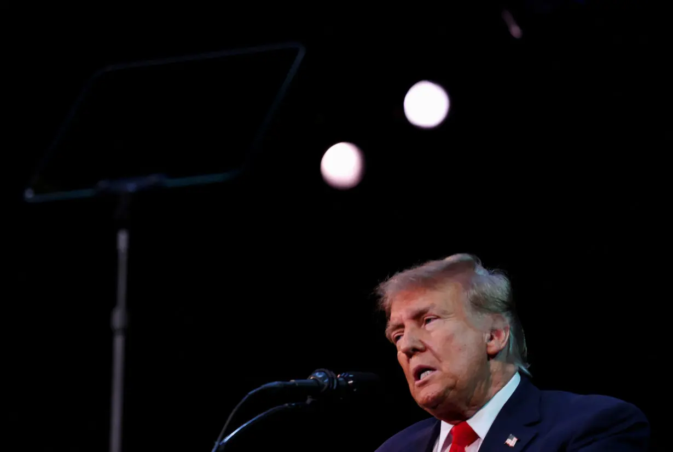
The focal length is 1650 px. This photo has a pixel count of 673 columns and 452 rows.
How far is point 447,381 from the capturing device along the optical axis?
6.19m

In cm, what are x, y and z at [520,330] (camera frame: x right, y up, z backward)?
(77, -43, -687)

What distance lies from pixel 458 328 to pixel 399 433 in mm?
893

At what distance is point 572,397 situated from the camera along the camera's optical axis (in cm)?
602

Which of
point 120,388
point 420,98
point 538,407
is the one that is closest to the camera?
point 120,388

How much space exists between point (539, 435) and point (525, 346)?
1.22 metres

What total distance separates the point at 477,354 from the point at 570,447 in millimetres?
1026

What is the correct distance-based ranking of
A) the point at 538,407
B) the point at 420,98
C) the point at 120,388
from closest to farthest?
the point at 120,388
the point at 538,407
the point at 420,98

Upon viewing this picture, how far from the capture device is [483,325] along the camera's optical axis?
21.4 feet

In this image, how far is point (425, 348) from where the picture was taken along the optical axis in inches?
250

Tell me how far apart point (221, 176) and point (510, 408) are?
1.43 metres

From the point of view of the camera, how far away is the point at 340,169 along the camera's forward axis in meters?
9.59

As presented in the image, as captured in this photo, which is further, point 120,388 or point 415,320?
point 415,320

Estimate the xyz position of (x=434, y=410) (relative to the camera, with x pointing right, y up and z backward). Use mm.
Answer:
(371, -700, -6277)

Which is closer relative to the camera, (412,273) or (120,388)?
(120,388)

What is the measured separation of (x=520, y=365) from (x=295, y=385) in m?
1.84

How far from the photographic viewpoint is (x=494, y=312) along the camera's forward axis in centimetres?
664

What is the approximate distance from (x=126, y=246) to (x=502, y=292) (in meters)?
2.10

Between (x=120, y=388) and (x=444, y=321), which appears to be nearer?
(x=120, y=388)

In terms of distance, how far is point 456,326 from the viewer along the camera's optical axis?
6391 millimetres

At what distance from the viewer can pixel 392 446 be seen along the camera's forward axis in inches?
273

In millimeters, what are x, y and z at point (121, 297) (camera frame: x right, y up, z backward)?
(-656, -217, -5047)

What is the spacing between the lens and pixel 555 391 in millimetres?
6250
